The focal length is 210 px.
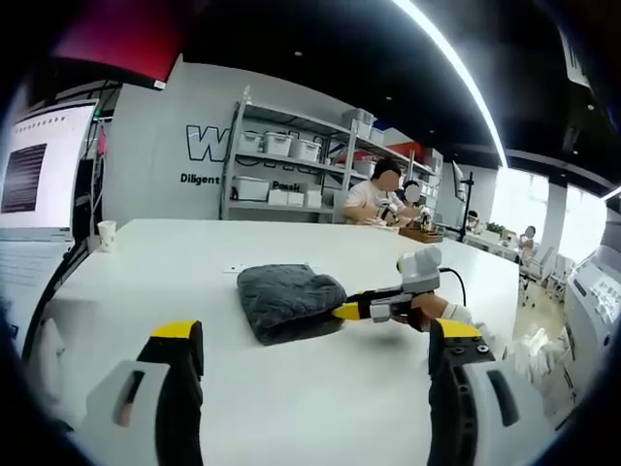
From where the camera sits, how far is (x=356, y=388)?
20.9 centimetres

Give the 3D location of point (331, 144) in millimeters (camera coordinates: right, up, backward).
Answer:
(282, 1462, -3156)

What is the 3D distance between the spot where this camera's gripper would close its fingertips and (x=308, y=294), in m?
0.22

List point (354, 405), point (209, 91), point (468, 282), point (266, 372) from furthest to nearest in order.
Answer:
point (209, 91) > point (468, 282) > point (266, 372) > point (354, 405)

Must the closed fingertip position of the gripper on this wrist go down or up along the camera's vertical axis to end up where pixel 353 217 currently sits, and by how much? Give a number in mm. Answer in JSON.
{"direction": "up", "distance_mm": 168}

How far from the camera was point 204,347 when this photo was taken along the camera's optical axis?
23.5 cm

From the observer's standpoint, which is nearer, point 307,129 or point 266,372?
point 266,372

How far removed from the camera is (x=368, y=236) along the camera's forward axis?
120.1cm

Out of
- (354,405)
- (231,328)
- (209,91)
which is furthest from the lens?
(209,91)

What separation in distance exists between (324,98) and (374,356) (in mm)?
3575

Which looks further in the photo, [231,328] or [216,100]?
[216,100]

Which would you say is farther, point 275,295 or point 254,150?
point 254,150

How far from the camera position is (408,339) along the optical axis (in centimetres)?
31.9

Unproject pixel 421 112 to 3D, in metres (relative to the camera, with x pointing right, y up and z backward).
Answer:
(2.021, 2.274, -2.986)

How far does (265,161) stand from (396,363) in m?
2.82

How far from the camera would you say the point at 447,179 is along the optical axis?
5300 millimetres

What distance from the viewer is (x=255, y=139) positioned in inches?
82.38

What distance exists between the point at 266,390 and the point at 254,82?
3.18 meters

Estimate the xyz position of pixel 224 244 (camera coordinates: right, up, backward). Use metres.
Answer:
(-0.317, -0.039, -0.678)

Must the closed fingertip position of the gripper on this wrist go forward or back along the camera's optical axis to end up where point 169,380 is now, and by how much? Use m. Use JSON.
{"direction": "back", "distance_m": 0.071}

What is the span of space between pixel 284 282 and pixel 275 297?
0.189ft

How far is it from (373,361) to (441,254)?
0.20 meters

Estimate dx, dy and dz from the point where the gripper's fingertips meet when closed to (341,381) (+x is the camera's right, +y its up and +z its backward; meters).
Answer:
(0.039, -0.149, -0.099)

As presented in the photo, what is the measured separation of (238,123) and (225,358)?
2.12 m

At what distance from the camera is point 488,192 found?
4.21 meters

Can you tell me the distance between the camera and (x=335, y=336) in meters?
0.32

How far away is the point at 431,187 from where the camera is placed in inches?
171.17
